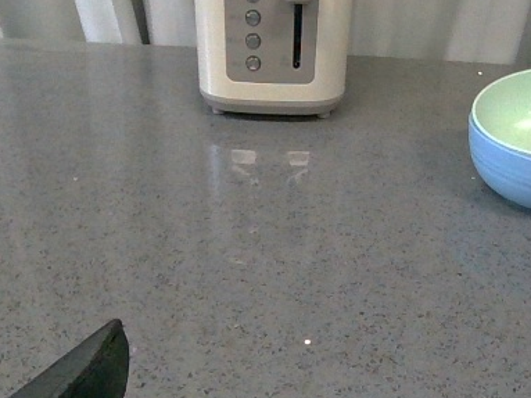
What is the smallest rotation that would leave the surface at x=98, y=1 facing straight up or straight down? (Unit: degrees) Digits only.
83

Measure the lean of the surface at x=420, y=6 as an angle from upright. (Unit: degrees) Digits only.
0

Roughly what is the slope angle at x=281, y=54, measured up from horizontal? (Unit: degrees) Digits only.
88

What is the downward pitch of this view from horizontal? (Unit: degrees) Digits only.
30

